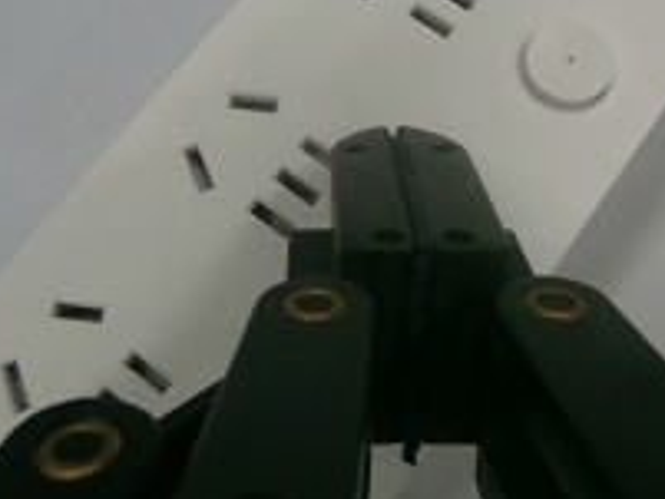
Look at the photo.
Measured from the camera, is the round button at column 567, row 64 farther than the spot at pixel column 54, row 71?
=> No
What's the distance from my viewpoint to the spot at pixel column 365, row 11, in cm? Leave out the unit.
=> 11.7
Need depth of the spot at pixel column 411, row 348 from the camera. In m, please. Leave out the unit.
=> 0.083
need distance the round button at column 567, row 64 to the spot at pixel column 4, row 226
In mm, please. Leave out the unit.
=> 110
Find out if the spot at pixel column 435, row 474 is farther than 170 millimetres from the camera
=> No
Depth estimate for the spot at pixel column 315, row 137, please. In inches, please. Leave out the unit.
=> 4.4
